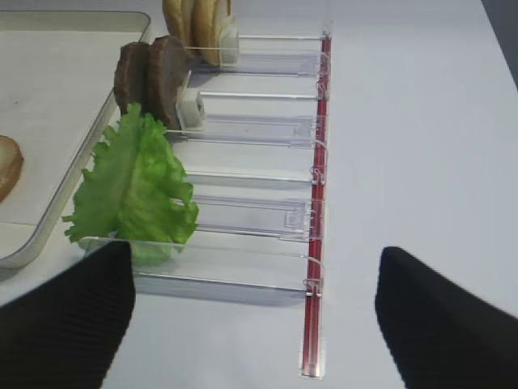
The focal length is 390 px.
To reach the red strip, which way would the lettuce need to slide across the image, right or left?
[A] right
[B] left
Answer:
[A] right
For moving the lettuce to the red strip, state the direction in the image: up or down.
[A] down
[B] up
Answer:
[A] down
